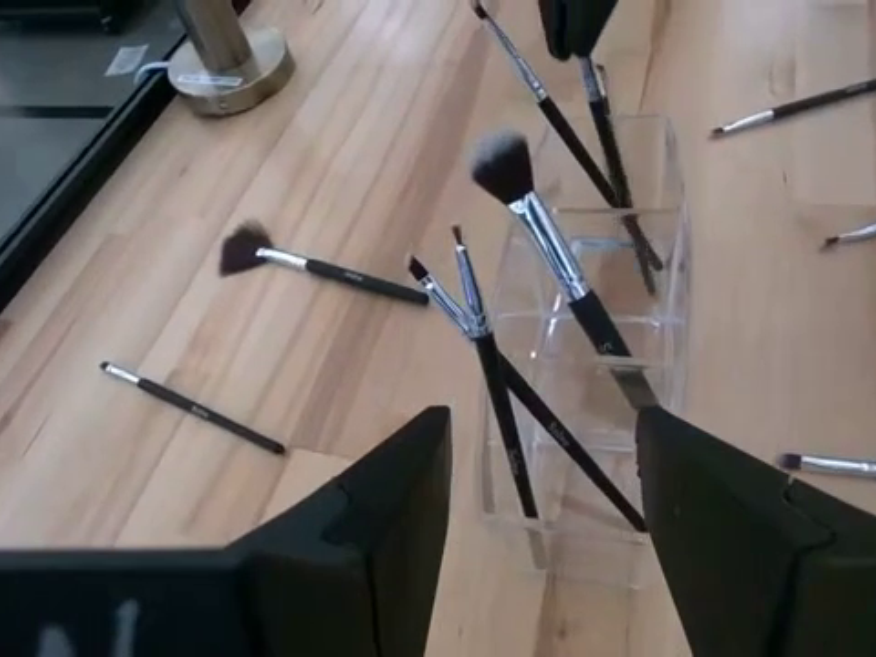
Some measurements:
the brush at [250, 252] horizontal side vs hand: Left
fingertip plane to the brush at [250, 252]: 27.1 cm
